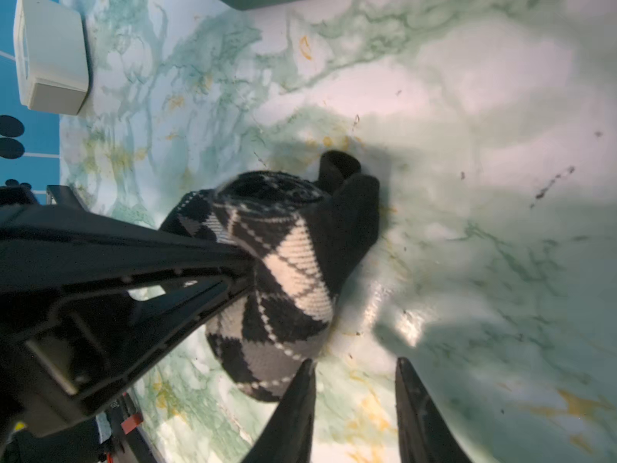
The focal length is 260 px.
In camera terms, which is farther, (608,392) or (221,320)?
(221,320)

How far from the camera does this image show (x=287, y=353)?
0.104 m

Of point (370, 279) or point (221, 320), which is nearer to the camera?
point (370, 279)

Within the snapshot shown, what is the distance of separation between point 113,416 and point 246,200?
34.7 centimetres

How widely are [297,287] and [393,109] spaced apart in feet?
0.244

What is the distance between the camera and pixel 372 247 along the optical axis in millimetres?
108

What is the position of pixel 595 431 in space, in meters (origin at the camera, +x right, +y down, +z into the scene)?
(0.084, 0.056, 0.063)

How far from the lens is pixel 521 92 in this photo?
70mm

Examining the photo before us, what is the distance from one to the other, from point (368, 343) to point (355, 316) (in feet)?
0.040

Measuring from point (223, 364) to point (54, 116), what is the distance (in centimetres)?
52.2

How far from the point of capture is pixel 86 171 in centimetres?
35.5

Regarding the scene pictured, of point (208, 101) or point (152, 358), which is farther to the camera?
point (208, 101)

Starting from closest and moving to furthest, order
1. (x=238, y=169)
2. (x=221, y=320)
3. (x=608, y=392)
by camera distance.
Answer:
(x=608, y=392), (x=221, y=320), (x=238, y=169)

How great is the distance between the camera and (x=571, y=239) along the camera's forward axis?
0.064m

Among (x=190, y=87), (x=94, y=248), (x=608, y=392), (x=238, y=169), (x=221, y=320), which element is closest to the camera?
(x=608, y=392)

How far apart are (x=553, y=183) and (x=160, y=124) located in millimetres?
256

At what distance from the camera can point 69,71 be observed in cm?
30.7

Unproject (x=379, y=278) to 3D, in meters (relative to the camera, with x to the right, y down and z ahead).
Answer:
(0.031, 0.019, 0.107)

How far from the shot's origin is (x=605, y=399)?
0.061m

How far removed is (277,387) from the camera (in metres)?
0.108

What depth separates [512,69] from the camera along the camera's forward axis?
7.1cm

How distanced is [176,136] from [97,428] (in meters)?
0.305

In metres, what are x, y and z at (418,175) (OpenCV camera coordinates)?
(0.043, -0.020, 0.093)
